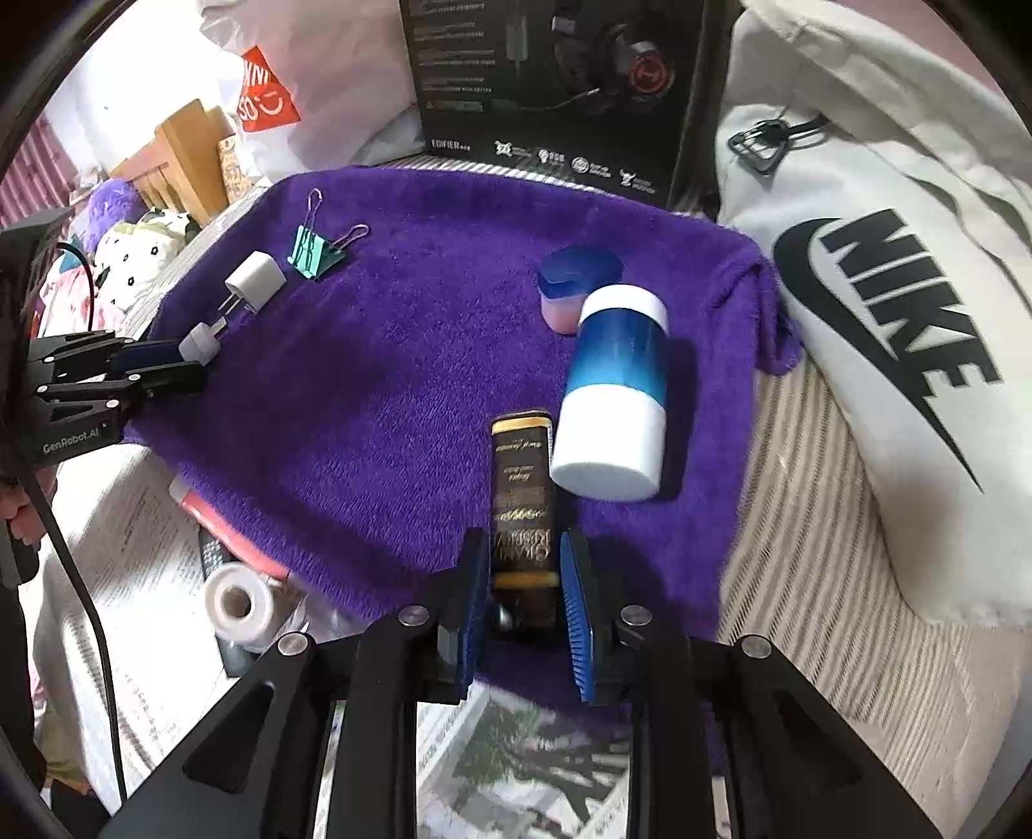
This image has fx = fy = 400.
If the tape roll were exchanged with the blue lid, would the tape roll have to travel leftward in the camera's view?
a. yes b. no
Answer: b
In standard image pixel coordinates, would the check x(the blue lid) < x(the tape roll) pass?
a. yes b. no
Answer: b
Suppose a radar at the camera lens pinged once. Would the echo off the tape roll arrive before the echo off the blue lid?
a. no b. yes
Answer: b
